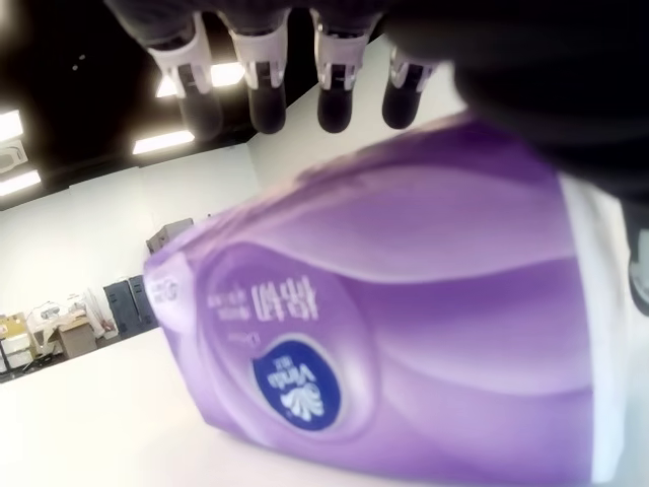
**Question:** What's the distance to the point at (x=255, y=261) from the camera position? No need to be exact.
**Answer:** about 77 mm

**Question:** need distance the point at (x=255, y=261) to the point at (x=261, y=239)
No need to be exact.
**Answer:** about 5 mm

**Question:** distance camera the point at (x=266, y=241)
No need to be exact.
**Answer:** about 74 mm

**Question:** Tell me how far into the scene the point at (x=288, y=433) sits, measured from the camera. No need to be exact.
**Answer:** about 89 mm

